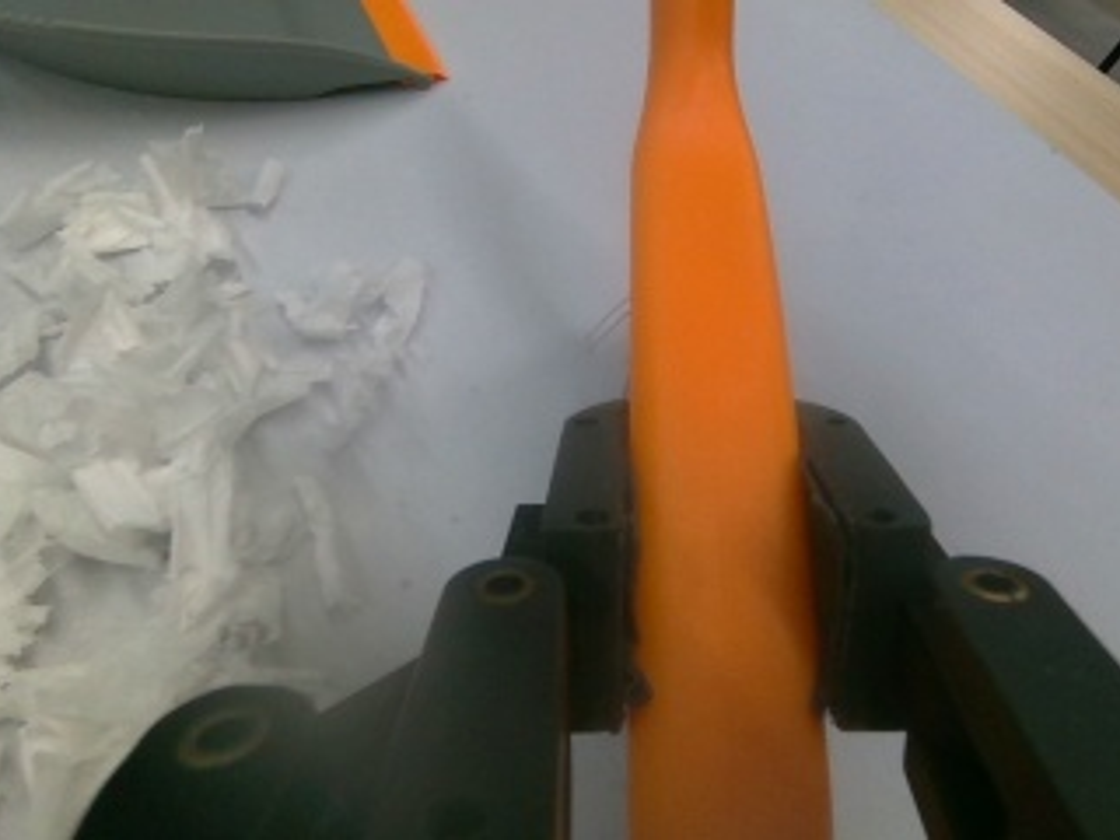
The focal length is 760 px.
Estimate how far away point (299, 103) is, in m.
0.23
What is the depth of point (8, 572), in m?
0.15
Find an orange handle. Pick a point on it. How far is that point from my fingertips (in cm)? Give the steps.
Where the fingertips would meet: at (699, 463), depth ~ 11.2 cm
Orange handle: at (726, 729), depth ~ 7.6 cm
Forward = object depth - fingertip depth = 7.6 - 11.2 = -3.6 cm
Right of the fingertips ~ 0.0 cm
Down from the fingertips ~ 2.5 cm
Distance = sqrt(forward**2 + right**2 + down**2) = sqrt((-3.6)**2 + 0.0**2 + 2.5**2) = 4.4 cm
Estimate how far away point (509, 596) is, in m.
0.07
